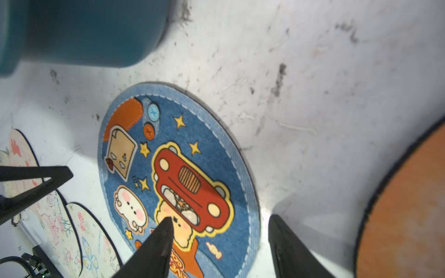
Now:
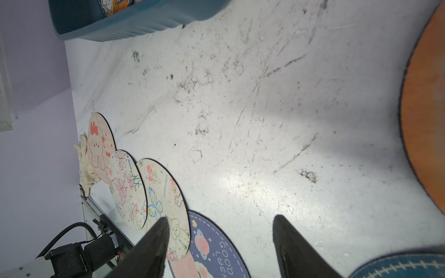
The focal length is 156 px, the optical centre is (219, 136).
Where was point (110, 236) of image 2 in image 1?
[44, 276]
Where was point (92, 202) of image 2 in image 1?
[24, 228]
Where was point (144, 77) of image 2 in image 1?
[66, 105]
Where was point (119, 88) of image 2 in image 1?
[39, 109]
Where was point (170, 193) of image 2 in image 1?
[104, 252]
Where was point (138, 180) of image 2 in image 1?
[68, 226]
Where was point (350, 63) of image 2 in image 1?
[304, 176]
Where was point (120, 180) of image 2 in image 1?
[50, 217]
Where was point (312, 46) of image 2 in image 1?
[260, 139]
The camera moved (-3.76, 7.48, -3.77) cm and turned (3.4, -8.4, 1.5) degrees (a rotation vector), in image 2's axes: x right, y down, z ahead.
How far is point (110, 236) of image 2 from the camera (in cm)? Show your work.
Same point in image 1: (44, 276)
Lens distortion: small, but non-square pixels can throw off triangulation
Depth by eye ≈ 42.9 cm
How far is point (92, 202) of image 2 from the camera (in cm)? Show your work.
Same point in image 1: (24, 228)
Lens distortion: small, but non-square pixels can throw off triangulation
Depth by eye ≈ 54.3 cm
